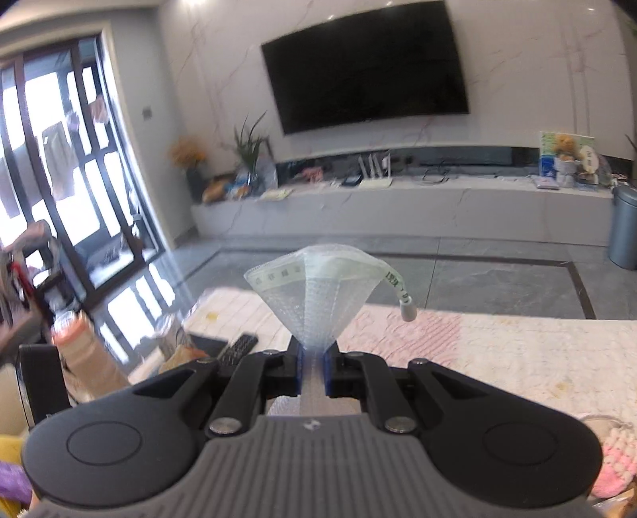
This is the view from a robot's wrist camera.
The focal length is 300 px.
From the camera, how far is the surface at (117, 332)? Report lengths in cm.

About 160.7 centimeters.

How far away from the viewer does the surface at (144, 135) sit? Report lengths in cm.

The surface at (144, 135) sits about 220.6 centimeters away.

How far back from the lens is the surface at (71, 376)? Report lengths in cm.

39.9 centimeters, roughly.

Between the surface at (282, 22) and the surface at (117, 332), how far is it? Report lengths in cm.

Approximately 240.9 centimeters.

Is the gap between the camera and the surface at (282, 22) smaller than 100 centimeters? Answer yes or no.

no

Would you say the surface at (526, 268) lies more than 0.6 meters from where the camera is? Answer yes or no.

yes

